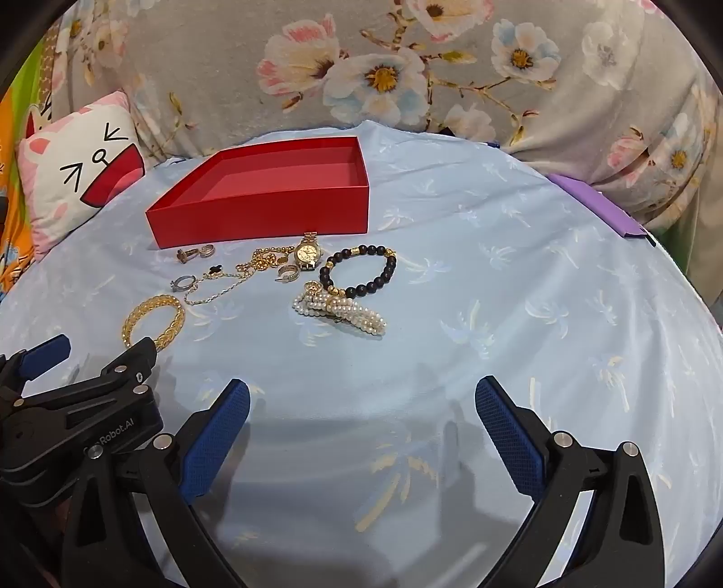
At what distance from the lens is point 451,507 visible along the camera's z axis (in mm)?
101

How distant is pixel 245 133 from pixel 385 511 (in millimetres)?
711

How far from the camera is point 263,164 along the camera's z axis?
1.363 feet

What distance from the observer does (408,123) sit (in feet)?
1.74

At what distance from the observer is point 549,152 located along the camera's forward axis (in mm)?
476

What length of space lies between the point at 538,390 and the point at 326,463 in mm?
133

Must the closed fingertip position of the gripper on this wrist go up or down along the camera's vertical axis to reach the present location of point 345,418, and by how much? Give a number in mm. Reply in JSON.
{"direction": "down", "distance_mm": 22}

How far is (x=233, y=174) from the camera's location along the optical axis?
415mm

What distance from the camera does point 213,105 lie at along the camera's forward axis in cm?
44.8

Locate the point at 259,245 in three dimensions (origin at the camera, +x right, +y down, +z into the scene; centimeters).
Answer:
(-10.1, -5.7, 25.4)

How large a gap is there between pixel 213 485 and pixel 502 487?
0.14 metres

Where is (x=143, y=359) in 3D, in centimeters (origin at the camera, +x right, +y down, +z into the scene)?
(-11.6, 2.9, 11.2)

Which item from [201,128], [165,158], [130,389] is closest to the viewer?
[130,389]

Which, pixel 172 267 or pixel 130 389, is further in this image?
pixel 172 267

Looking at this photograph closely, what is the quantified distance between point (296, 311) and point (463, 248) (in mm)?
168

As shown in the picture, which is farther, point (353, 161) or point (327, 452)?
point (353, 161)

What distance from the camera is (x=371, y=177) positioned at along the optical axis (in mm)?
382

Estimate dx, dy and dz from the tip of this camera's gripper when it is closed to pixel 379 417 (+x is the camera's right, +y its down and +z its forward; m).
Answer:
(0.007, 0.022, 0.008)

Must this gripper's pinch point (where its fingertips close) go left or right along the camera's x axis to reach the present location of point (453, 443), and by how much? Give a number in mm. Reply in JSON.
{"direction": "right", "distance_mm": 45}

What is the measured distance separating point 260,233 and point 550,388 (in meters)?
0.28

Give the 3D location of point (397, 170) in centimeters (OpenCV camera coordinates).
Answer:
(5.4, -21.1, 40.4)

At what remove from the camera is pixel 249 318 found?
7.30 inches

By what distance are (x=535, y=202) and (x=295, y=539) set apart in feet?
1.63

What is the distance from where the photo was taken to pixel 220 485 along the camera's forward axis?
4.04 inches

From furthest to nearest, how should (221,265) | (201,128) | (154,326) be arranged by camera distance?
(201,128), (221,265), (154,326)

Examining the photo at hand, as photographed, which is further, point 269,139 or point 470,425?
point 269,139

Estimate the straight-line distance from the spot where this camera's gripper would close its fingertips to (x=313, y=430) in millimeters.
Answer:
38
